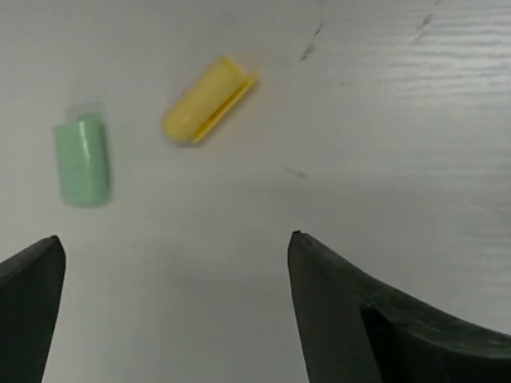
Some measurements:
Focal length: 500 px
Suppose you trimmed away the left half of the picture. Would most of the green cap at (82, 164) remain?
no
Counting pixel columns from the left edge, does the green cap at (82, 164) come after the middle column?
no
